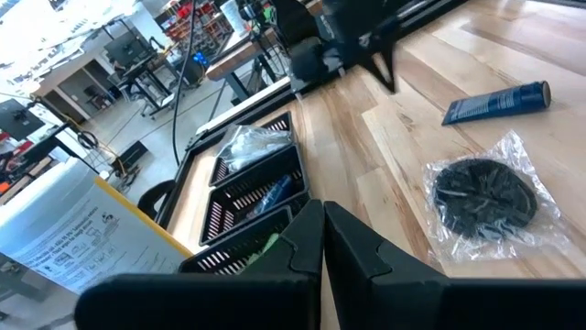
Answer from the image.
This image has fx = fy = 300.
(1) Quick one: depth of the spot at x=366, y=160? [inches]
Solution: 15.8 in
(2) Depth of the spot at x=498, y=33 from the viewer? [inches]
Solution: 17.8 in
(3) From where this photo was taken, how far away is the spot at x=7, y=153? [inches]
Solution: 124.0 in
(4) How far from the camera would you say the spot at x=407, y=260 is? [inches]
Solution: 2.5 in
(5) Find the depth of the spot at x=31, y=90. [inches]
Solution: 165.6 in
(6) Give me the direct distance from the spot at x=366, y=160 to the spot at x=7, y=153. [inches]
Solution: 165.5 in
